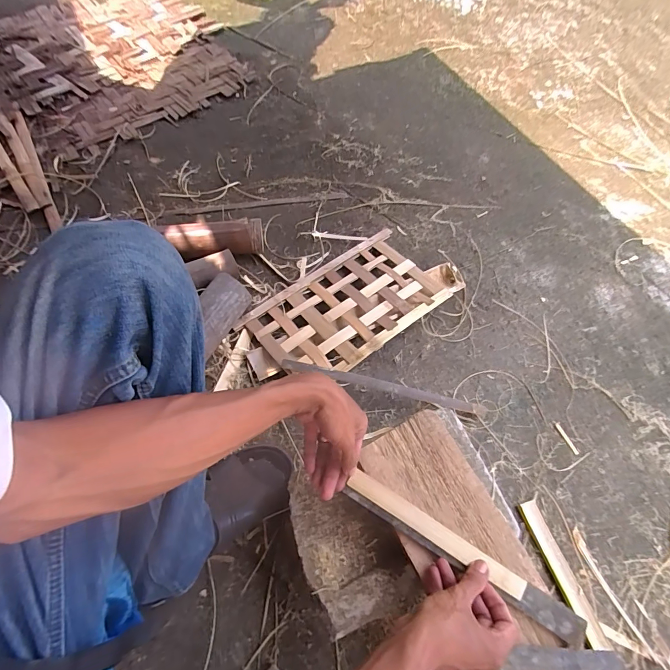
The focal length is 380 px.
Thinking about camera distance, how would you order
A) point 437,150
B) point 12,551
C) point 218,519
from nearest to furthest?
point 12,551, point 218,519, point 437,150

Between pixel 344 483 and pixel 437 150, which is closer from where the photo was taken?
pixel 344 483

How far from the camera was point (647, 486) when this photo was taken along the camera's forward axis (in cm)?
63.4

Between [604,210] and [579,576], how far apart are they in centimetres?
81.0

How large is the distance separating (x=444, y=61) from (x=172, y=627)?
152.6 cm

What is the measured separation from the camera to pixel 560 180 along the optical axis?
0.972 metres

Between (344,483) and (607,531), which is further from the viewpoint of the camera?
(607,531)

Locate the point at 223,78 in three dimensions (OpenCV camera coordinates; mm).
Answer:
(-318, -729, 1078)

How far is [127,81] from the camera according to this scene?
1.052m

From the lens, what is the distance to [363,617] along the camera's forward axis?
1.500 feet

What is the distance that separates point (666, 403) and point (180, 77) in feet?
4.619

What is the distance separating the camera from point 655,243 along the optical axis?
876 millimetres

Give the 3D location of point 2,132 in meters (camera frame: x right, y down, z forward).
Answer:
(-0.800, -0.487, 0.911)

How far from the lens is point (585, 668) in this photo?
15.99 inches

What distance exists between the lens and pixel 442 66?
1177mm

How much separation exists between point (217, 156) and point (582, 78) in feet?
3.719

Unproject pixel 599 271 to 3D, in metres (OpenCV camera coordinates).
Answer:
(0.586, -0.142, 0.838)

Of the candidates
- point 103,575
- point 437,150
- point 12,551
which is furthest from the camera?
point 437,150

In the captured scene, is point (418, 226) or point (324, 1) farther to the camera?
point (324, 1)

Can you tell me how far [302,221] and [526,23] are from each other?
1159 mm

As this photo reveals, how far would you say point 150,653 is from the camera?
1.647ft

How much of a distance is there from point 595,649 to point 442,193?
2.832 ft

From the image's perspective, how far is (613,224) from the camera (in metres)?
0.906
